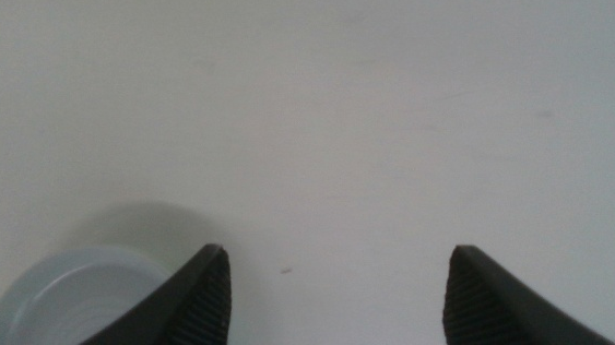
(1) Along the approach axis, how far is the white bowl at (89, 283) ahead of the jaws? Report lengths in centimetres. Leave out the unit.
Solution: 20.9
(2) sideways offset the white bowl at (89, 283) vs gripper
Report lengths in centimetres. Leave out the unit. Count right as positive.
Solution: -17.2
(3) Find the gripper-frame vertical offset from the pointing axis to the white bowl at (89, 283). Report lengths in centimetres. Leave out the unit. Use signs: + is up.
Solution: -15.1
